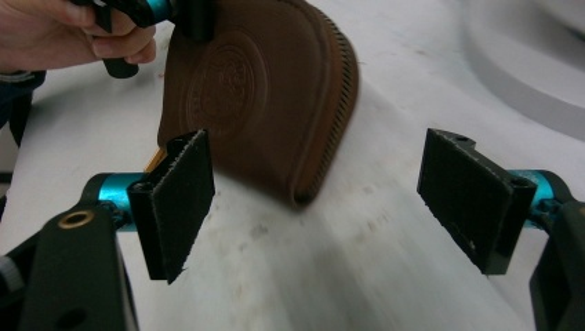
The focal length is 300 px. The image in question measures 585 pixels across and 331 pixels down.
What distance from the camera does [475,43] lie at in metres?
0.151

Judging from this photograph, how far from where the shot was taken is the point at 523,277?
97 millimetres

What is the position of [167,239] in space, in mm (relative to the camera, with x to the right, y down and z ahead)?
(-33, 20, 79)

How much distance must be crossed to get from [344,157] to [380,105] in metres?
0.038

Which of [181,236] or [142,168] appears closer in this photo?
[181,236]

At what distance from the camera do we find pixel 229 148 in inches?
6.30

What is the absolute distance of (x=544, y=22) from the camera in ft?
0.457

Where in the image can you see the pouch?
(264,83)

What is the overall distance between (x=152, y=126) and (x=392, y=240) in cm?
18.6

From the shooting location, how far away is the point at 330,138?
140mm

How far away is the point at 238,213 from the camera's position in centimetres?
15.0

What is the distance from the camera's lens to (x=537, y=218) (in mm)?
71

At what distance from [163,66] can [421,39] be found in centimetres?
21.6

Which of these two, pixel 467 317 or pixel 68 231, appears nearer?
pixel 68 231

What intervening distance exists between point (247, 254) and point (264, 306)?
0.024m

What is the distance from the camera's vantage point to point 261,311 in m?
0.118

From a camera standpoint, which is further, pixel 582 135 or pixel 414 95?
pixel 414 95

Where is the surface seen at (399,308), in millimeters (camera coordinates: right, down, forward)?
(37, 50, 103)
